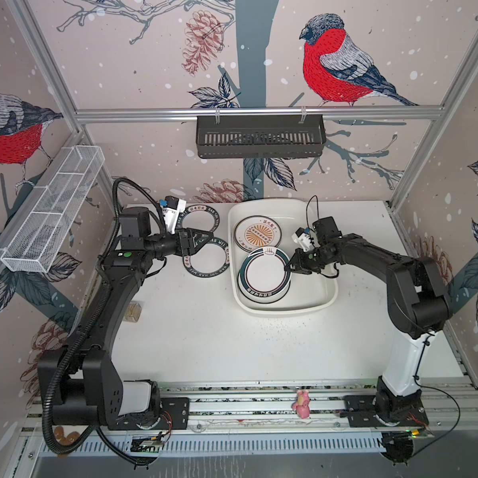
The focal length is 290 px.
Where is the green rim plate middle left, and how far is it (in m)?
(211, 261), 1.089 m
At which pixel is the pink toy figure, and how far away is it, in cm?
(301, 405), 73.5 cm
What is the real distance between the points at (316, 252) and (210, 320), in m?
0.392
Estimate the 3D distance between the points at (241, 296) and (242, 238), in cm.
23.5
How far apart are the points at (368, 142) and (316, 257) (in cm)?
52.2
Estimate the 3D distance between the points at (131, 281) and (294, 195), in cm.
85.8
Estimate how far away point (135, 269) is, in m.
0.568
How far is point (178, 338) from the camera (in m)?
0.886
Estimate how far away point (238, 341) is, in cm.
87.9
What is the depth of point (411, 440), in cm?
71.1
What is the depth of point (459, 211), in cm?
88.3
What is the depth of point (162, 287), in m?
0.992
